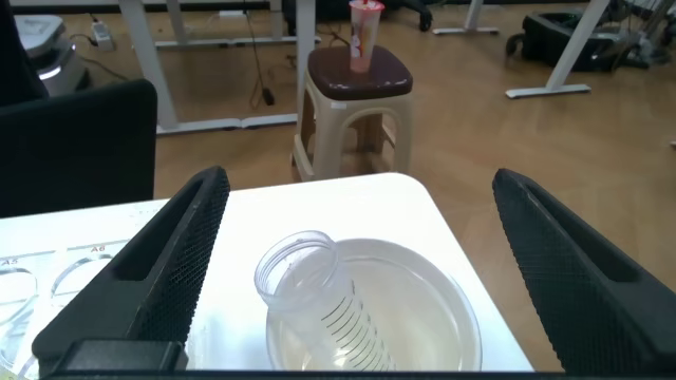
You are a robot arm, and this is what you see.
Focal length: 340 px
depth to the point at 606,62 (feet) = 7.1
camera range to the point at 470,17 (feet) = 8.0
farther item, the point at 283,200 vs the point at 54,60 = point at 54,60
